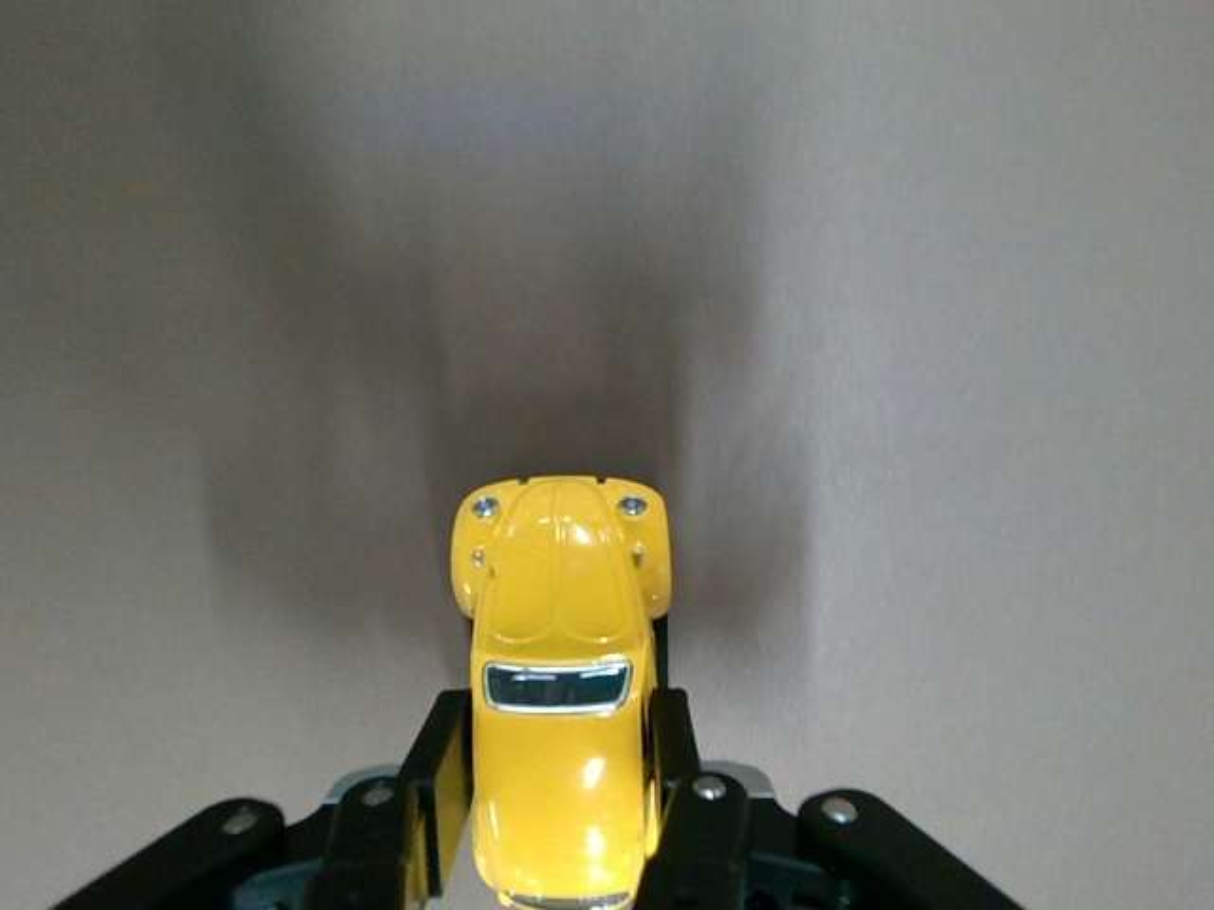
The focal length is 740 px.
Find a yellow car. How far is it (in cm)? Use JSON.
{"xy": [558, 558], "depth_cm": 13.9}
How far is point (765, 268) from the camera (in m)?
0.158
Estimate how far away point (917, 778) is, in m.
0.174
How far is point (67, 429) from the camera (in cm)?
16.8
